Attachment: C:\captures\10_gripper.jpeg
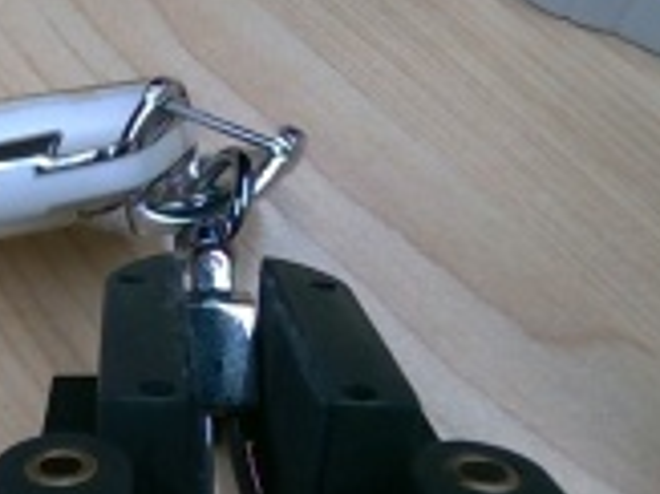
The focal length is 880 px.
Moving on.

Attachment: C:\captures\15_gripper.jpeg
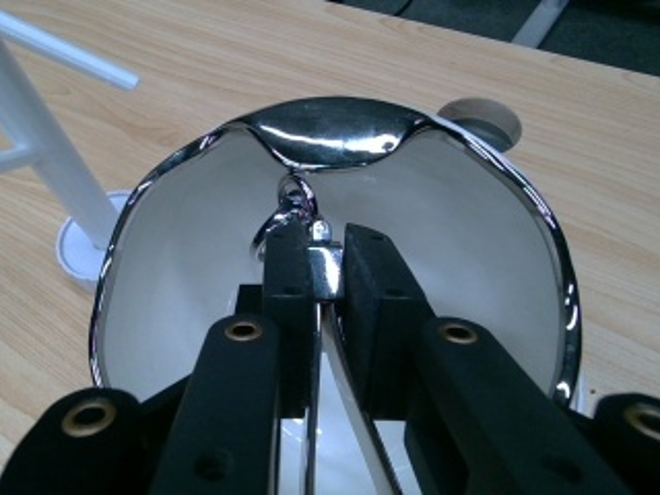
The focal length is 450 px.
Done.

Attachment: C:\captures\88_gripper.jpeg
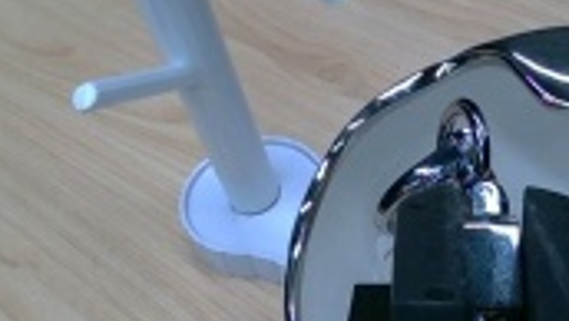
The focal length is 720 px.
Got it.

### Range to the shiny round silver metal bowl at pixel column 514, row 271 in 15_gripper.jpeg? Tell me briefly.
That's 138mm.

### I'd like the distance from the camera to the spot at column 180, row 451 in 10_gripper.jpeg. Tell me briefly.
I'd say 77mm.

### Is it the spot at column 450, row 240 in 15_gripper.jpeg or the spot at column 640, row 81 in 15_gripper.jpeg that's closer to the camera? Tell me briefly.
Should be the spot at column 450, row 240 in 15_gripper.jpeg.

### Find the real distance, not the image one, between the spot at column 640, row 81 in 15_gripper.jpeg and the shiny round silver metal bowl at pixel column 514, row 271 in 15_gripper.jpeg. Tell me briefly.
They're about 232mm apart.

